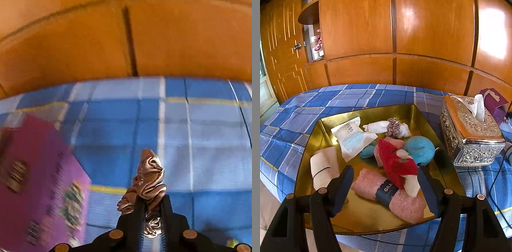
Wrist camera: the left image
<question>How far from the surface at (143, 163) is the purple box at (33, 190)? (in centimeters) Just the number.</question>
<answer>8.4</answer>
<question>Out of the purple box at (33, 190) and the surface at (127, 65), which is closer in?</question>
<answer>purple box at (33, 190)</answer>
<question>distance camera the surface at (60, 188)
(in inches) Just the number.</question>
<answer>5.6</answer>
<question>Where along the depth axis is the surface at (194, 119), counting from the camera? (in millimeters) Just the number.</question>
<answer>252</answer>
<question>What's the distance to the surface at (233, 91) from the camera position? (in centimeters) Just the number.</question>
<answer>27.8</answer>
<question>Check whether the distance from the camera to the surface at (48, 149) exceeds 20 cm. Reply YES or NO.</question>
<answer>NO</answer>
